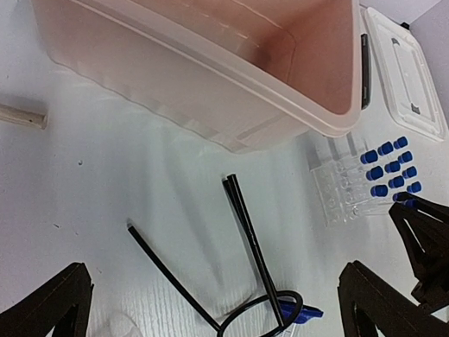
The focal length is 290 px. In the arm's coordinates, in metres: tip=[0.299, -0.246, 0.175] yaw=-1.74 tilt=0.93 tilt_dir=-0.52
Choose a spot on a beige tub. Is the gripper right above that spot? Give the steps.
Beige tub: pixel (240, 27)
Where the gripper would land: (135, 262)
Offset right in the image ≈ 0.105 m
Offset up in the image ≈ 0.289 m
Image right, in the arm's axes = (cos(yaw), sin(yaw)) = (cos(-1.74), sin(-1.74)) = (-0.168, -0.986)
Image up, in the arm's axes = (-sin(yaw), cos(yaw)) = (0.986, -0.168)
Move = offset right × image right + offset up × image up = 0.105 × (-0.168, -0.986) + 0.289 × (0.986, -0.168) = (0.267, -0.152) m
Goal = tip + move = (0.299, -0.246) + (0.267, -0.152) = (0.566, -0.398) m
Distance to move = √(0.267² + (-0.152)²) = 0.307 m
Lined up (within 0.02 m)? 0.307 ≥ 0.02, so no
